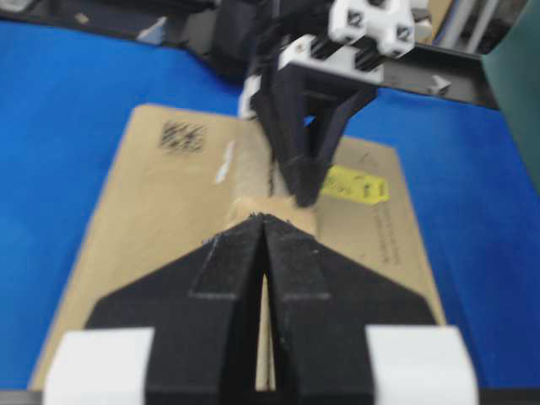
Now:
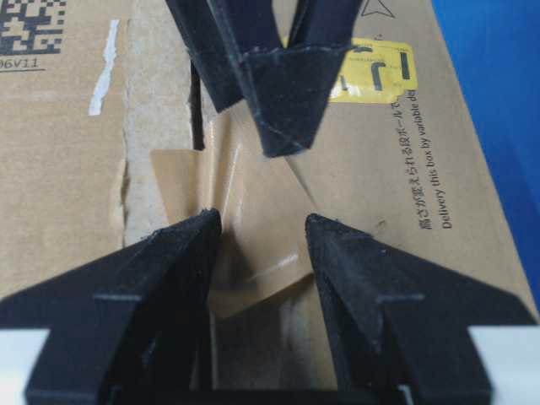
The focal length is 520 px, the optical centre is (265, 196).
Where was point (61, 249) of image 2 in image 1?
[200, 236]
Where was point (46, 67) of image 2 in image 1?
[193, 158]
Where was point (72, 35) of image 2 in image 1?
[208, 145]
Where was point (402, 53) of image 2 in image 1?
[381, 183]
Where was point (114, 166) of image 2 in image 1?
[227, 206]
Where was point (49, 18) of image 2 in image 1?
[195, 136]
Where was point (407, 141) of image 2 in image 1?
[380, 223]
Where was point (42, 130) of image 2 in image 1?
[191, 184]
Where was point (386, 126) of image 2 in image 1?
[369, 214]
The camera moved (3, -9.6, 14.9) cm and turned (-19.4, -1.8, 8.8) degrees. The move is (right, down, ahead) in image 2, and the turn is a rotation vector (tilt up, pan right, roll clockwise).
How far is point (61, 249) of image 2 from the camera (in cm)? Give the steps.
Same point in image 1: (200, 236)
Lens distortion: small
With the camera's turn undone = (200, 236) rotated by (19.4, 1.8, -8.8) degrees = (208, 66)
Parallax in y = 66 - 249 = -183 px
Pixels from centre = 66 - 196 = -130 px
Depth = (focal length * move down - pixels from centre * move ahead) / parallax = (520 * (-9.6) - (-130) * 14.9) / (-183) = (-4992 - (-1937)) / (-183) = -3055 / (-183) = 16.7 cm
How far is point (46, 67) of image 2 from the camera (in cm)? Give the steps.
Same point in image 1: (193, 158)
Lens distortion: small
With the camera's turn undone = (193, 158) rotated by (19.4, 1.8, -8.8) degrees = (185, -18)
Parallax in x = 185 - 46 = 139 px
Pixels from centre = 185 - 265 = -80 px
Depth = (focal length * move right - pixels from centre * move ahead) / parallax = (520 * 3 - (-80) * 14.9) / 139 = (1560 - (-1192)) / 139 = 2752 / 139 = 19.8 cm
